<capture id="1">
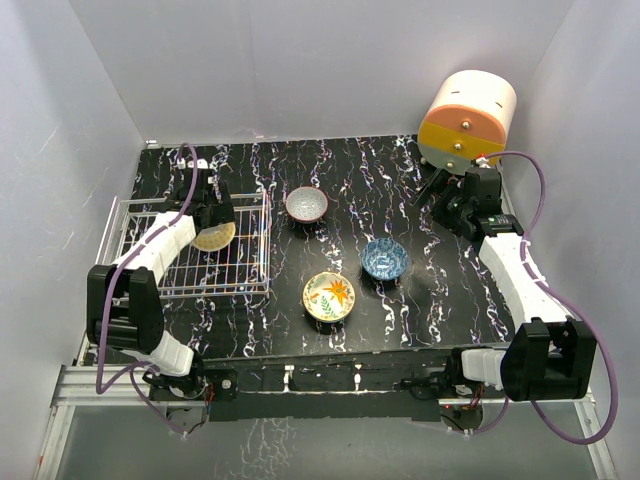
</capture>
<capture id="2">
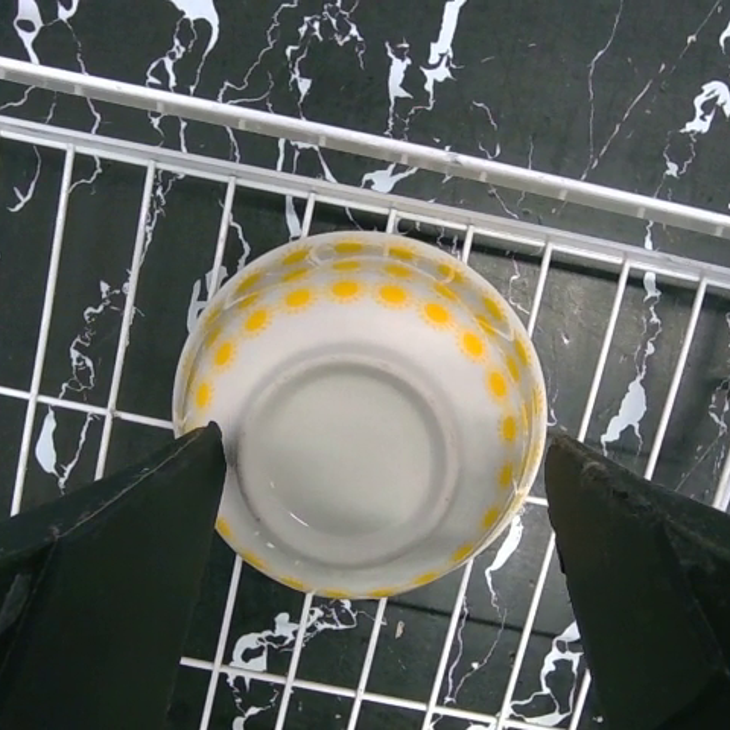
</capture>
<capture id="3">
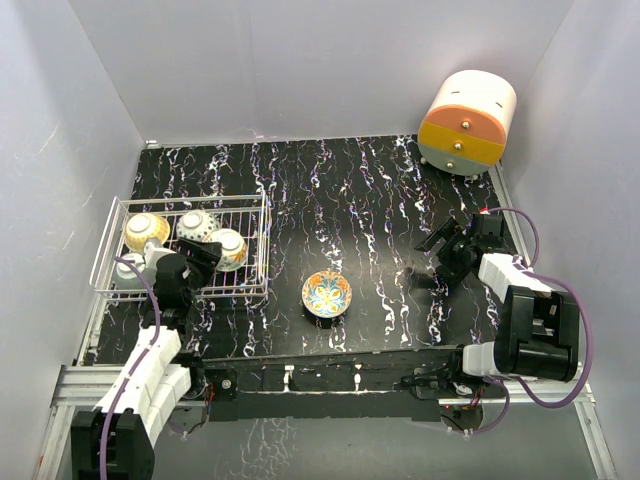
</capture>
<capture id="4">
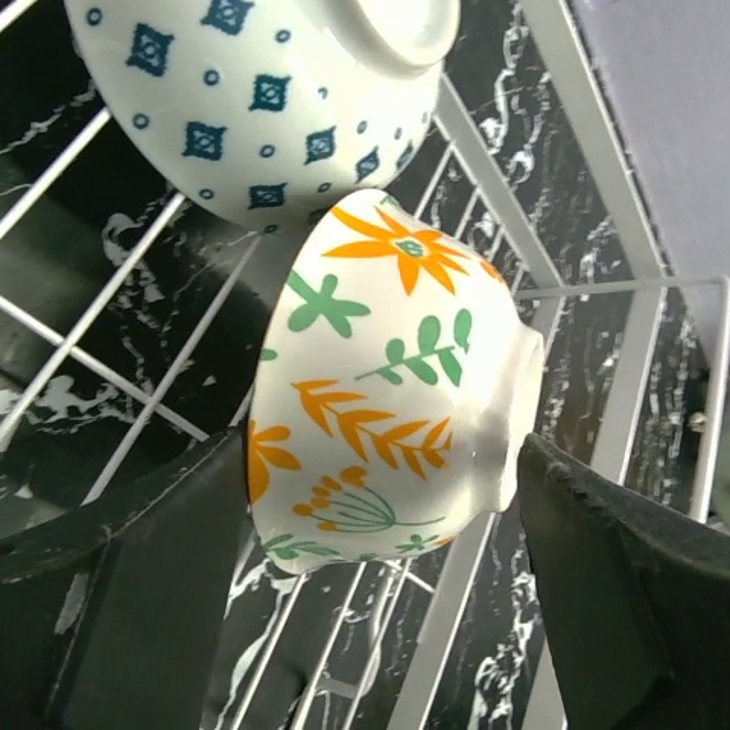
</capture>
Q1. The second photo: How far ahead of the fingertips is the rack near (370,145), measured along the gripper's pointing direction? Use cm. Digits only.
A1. 3.8

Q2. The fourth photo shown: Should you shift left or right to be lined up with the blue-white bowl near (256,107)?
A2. left

